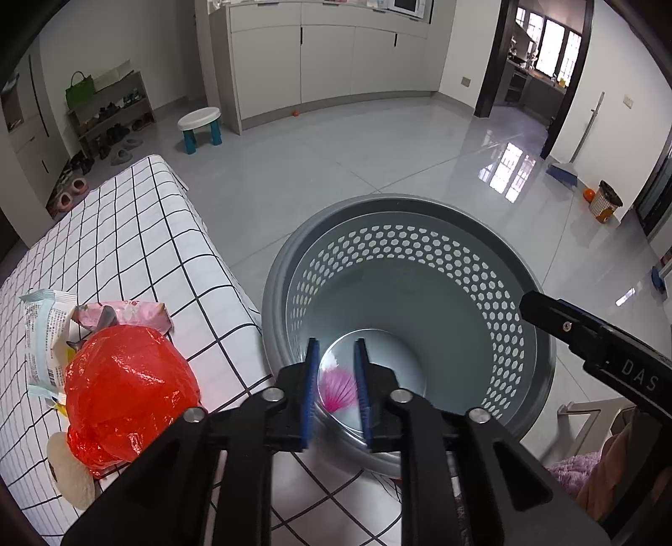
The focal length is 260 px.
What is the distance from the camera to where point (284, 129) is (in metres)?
1.301

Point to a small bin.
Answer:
(605, 205)

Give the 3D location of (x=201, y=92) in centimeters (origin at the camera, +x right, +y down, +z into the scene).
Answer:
(-141.8, -199.1, 189.2)

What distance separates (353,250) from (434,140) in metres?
1.452

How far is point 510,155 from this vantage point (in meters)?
1.412

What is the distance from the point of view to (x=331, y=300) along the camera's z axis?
319 mm

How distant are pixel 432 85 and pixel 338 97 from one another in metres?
1.186

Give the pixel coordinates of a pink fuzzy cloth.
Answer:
[563, 479]

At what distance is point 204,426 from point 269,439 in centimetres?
2.1

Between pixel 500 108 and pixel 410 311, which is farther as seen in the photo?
pixel 500 108

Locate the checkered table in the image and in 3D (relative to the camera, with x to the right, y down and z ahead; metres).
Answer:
(147, 234), at (-0.223, -0.055, 0.242)

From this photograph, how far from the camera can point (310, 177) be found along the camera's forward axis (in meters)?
1.024

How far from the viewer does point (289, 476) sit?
0.131m

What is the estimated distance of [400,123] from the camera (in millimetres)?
1431

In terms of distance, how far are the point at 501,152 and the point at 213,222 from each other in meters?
1.878

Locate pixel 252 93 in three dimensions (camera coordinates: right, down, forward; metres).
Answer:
(-0.471, -1.050, 1.105)

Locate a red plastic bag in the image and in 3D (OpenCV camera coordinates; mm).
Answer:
[126, 387], at (-103, 52, 87)

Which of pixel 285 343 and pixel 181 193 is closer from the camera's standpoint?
pixel 285 343

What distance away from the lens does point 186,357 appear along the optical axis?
172mm

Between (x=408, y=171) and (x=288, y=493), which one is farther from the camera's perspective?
(x=408, y=171)

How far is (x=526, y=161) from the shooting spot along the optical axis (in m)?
1.410

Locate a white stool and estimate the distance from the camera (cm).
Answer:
[199,118], 102.8 cm

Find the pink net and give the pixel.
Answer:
(336, 389)
